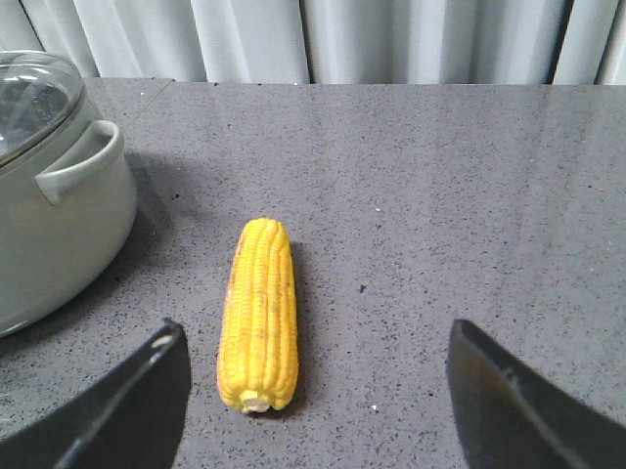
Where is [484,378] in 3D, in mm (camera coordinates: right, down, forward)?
(33, 30, 93)

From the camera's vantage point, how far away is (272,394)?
286 millimetres

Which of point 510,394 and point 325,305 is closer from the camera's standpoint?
point 510,394

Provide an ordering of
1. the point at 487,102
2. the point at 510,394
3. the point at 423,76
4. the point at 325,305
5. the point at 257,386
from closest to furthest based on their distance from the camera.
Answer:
the point at 510,394 → the point at 257,386 → the point at 325,305 → the point at 487,102 → the point at 423,76

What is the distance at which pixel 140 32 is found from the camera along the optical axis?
0.666 meters

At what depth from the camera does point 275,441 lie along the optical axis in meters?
0.294

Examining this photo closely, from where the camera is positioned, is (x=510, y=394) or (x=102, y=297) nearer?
(x=510, y=394)

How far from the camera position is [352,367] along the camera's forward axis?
0.326 metres

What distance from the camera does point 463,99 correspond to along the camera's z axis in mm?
579

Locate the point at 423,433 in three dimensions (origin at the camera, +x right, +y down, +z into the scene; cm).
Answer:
(6.4, 12.5, 28.9)

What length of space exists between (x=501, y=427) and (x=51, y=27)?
0.821 m

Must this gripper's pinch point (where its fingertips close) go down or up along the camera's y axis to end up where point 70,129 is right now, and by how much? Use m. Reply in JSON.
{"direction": "up", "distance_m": 0.099}

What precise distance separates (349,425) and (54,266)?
23.6cm

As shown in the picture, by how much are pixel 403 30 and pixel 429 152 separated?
0.202 m

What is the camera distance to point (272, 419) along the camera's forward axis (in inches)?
11.98

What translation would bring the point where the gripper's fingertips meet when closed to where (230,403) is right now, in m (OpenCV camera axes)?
(-0.053, 0.076, 0.172)

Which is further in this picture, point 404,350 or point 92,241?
point 92,241

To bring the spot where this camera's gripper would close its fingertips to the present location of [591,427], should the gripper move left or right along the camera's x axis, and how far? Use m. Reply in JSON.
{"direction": "right", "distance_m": 0.040}

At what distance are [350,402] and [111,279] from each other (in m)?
0.231

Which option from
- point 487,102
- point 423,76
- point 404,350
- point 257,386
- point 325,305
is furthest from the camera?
point 423,76

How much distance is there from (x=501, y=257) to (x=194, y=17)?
49.5cm

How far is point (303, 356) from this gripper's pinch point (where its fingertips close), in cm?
22.7

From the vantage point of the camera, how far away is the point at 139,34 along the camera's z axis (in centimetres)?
66.7

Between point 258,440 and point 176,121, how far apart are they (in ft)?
1.407

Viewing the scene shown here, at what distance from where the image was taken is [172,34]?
659 millimetres

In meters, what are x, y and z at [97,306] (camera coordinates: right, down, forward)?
(-0.177, 0.066, 0.389)

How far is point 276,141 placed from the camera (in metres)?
0.549
